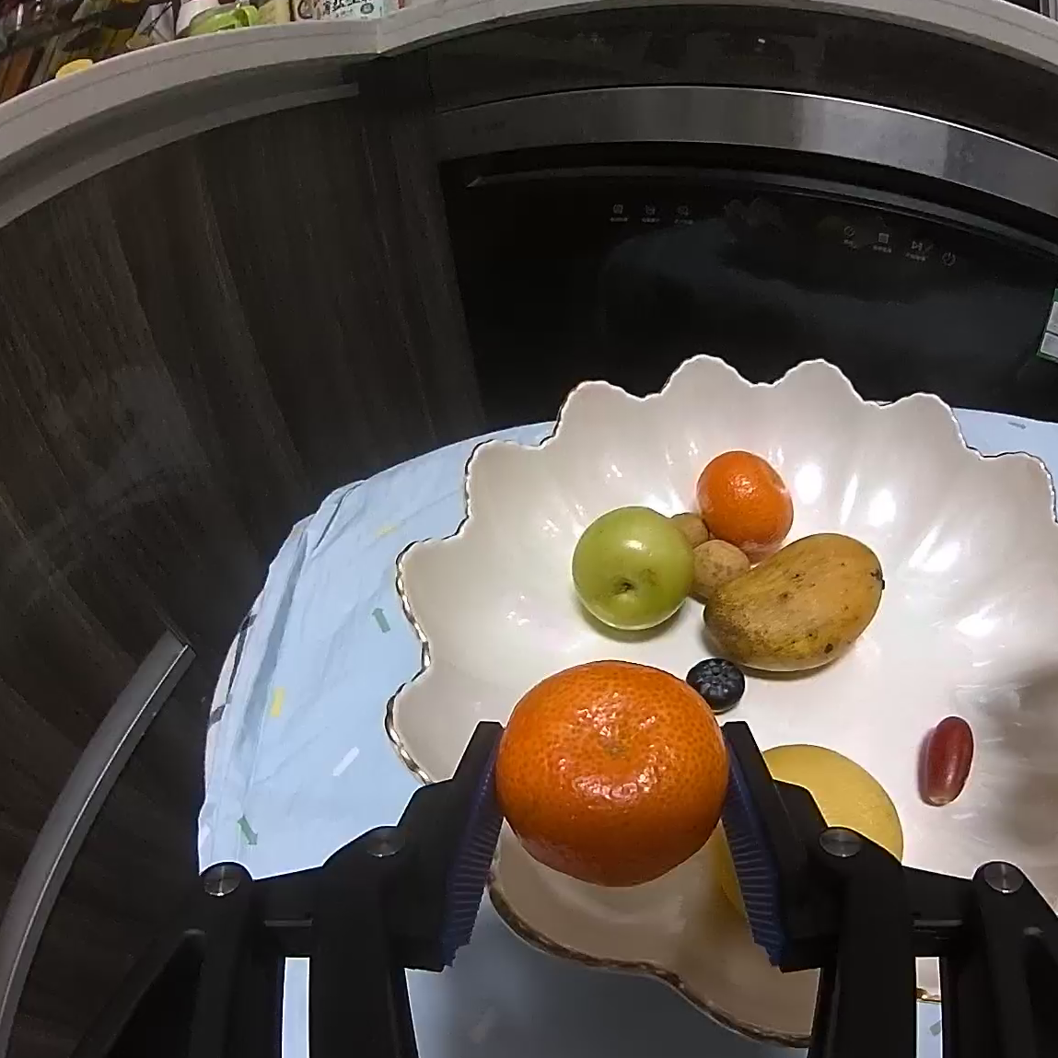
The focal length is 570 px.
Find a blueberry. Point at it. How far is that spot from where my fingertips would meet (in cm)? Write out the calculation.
Where the fingertips would meet: pixel (609, 740), depth ≈ 13.1 cm
Blueberry: pixel (715, 682), depth ≈ 20.3 cm
Ahead = object depth - fingertip depth = 20.3 - 13.1 = 7.2 cm
Right of the fingertips ≈ 3.8 cm
Down from the fingertips ≈ -0.2 cm
Straight-line distance = √(ahead² + right² + down²) = √(7.2² + 3.8² + (-0.2)²) = 8.1 cm
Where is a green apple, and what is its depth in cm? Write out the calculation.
Pixel: (633, 565)
Edges: (632, 505), (632, 631)
Size in pixels = 631 - 505 = 126 px
Physical size ≈ 4.8 cm
Depth = focal length · physical size / size in pixels = 570 · 4.8 / 126 = 21.7 cm
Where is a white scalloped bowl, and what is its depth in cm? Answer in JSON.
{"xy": [1031, 538], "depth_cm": 20.7}
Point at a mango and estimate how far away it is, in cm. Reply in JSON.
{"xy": [792, 600], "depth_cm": 20.1}
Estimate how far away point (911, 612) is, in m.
0.23
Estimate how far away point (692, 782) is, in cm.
9.3
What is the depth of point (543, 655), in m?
0.22
